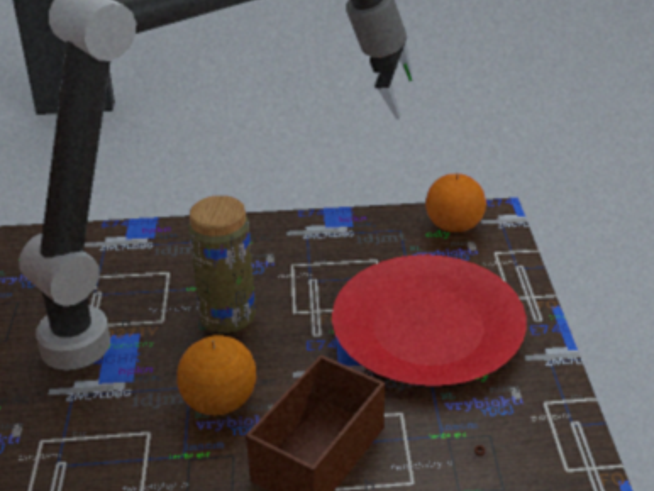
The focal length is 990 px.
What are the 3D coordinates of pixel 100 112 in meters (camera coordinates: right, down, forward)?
(-0.223, -0.132, 0.982)

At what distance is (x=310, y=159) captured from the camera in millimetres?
2638

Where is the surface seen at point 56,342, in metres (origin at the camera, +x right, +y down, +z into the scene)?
(-0.286, 0.102, 1.082)

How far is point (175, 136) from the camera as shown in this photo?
275.2 centimetres

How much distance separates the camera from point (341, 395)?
102.6 centimetres

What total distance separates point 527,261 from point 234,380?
0.423 metres

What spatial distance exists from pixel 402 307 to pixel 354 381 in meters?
0.179

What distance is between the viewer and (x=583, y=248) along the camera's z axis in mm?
2303

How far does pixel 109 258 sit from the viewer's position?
1.254 metres

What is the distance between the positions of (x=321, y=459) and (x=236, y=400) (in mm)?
137

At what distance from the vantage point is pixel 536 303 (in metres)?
1.162

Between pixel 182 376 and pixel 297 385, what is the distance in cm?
11.8

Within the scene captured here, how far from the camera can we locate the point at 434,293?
3.856ft

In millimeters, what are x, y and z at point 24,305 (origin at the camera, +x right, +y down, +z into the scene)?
(-351, 68, 1187)

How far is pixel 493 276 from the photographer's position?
1.170 m

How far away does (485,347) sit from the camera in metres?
1.095
